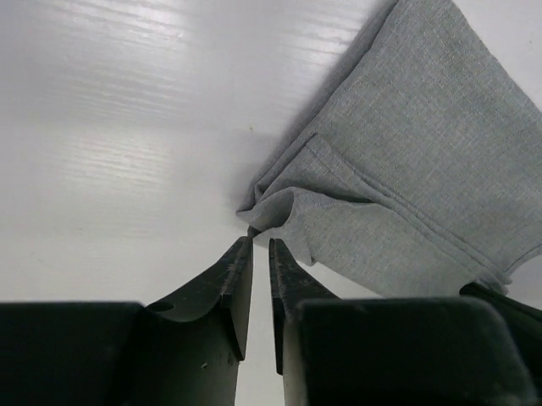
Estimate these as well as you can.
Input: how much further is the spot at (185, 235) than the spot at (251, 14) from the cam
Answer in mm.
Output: 57 mm.
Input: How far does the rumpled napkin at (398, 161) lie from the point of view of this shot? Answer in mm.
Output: I'd say 234 mm.
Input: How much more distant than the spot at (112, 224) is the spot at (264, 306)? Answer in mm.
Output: Looks like 51 mm.
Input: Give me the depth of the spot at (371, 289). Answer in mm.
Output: 284 mm or so.
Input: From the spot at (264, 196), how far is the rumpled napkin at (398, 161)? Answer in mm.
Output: It comes to 99 mm.
